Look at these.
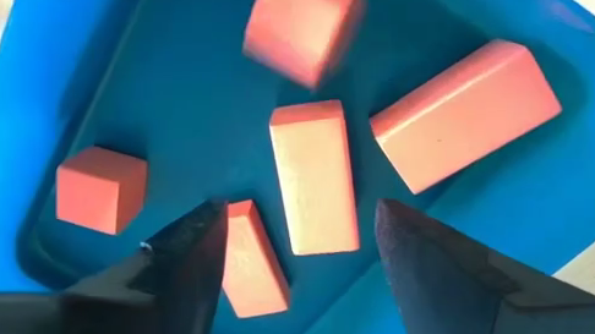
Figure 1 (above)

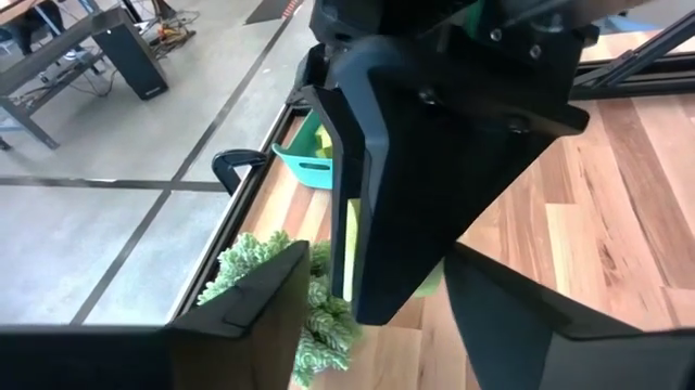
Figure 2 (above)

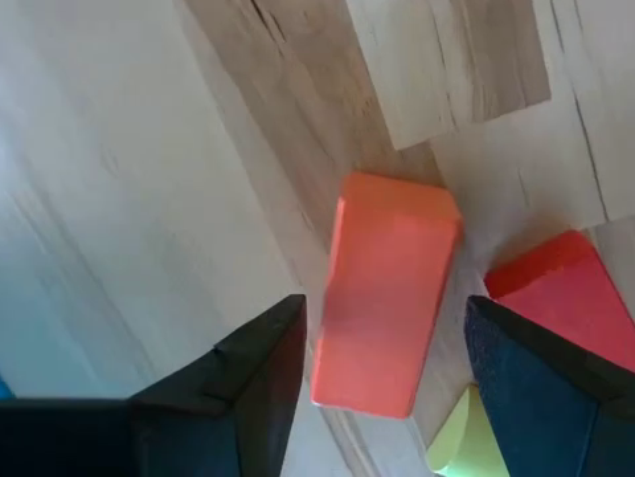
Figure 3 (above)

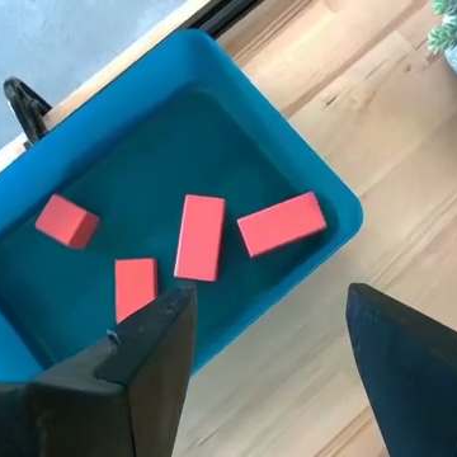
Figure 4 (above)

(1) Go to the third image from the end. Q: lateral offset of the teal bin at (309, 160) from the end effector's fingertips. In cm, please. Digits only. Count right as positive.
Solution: -6.5
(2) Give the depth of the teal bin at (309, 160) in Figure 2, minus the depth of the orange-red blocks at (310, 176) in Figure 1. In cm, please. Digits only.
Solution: 31.1
